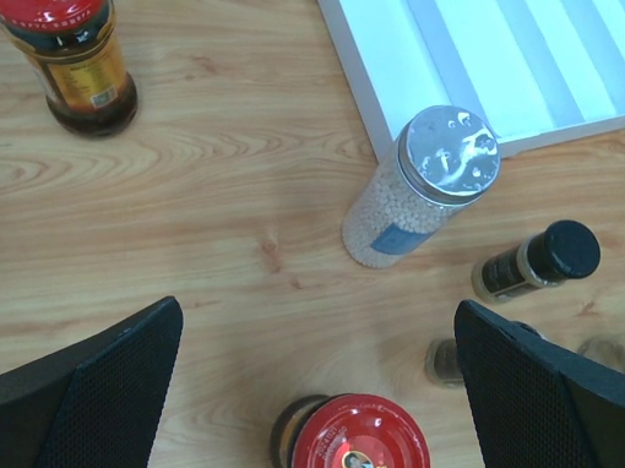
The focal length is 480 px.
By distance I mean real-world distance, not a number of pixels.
Input: Let me check the distance from the point at (411, 384) to the point at (159, 227). Use a full sentence.
Output: As the crow flies, the point at (411, 384) to the point at (159, 227) is 23 cm.
Input: If I'm looking through this camera, how far away is the point at (295, 103)? Use a full sentence.
Output: The camera's distance to the point at (295, 103) comes out to 43 cm.
Input: Tell me the distance between the camera and the point at (411, 384). Use a full sentence.
Output: The estimated depth of the point at (411, 384) from the camera is 37 cm.
